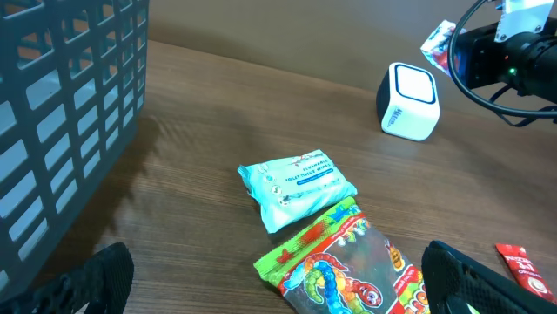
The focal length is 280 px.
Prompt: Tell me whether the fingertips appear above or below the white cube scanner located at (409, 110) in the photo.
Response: Below

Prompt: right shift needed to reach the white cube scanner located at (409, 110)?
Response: Yes

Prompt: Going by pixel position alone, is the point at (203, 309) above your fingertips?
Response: No

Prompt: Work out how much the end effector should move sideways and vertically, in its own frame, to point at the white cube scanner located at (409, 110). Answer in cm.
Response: Right by 21.1 centimetres and down by 6.0 centimetres

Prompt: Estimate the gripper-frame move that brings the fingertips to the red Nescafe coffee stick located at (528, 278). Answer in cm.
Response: Right by 27.1 centimetres, down by 17.9 centimetres and forward by 14.5 centimetres

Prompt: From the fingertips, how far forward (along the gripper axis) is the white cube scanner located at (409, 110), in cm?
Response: About 37.5 centimetres

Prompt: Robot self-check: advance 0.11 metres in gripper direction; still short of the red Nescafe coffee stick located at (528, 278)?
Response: Yes

